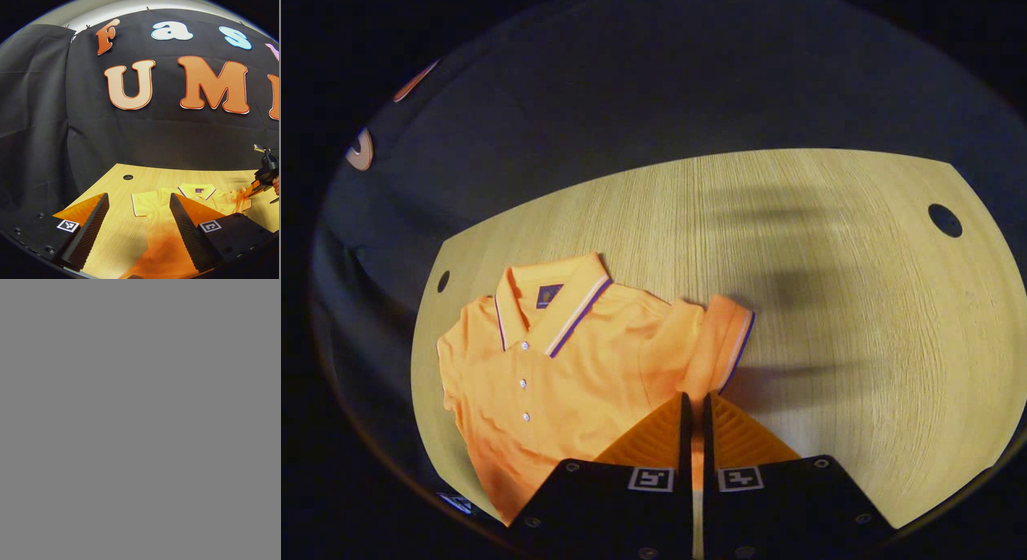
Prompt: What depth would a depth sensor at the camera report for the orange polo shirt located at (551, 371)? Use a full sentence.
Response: By my estimate, the orange polo shirt located at (551, 371) is 22 centimeters from the camera.

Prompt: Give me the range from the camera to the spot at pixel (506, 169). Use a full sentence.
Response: Along the camera's viewing axis, the spot at pixel (506, 169) is 31 centimeters out.

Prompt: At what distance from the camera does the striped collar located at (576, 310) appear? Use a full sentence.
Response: From the viewpoint of this photo, the striped collar located at (576, 310) is 24 centimeters away.

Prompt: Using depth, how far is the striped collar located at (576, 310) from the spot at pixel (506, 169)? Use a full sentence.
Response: The 3D distance between the striped collar located at (576, 310) and the spot at pixel (506, 169) comes to 28 centimeters.

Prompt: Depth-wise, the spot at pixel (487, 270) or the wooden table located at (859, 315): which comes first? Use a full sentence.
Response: Comparing the spot at pixel (487, 270) and the wooden table located at (859, 315), the smaller distance from the camera belongs to the wooden table located at (859, 315).

